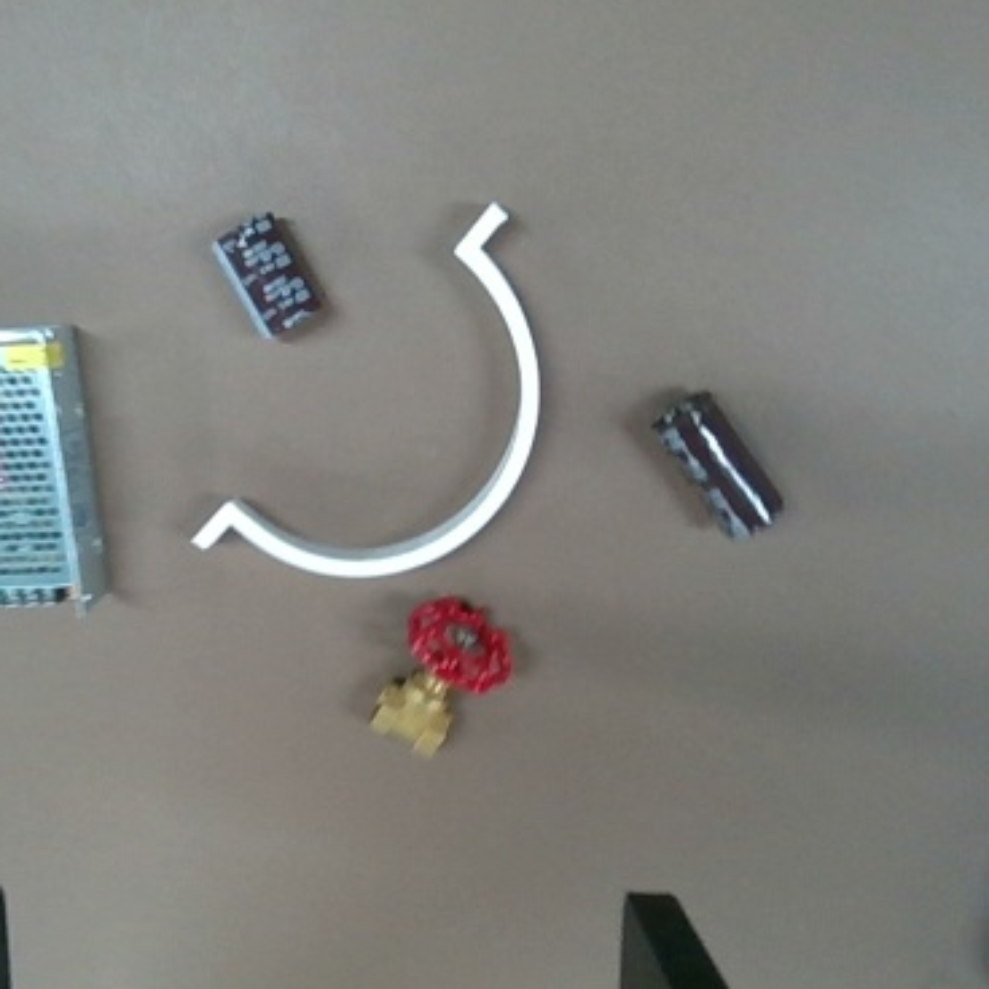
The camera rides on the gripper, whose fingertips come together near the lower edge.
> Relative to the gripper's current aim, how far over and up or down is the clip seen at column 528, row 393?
right: 7.3 cm, up: 10.6 cm
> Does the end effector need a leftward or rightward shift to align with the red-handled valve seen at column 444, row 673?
right
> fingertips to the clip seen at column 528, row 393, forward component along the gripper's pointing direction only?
29.2 cm
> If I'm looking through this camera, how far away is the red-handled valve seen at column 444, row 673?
46.0 cm
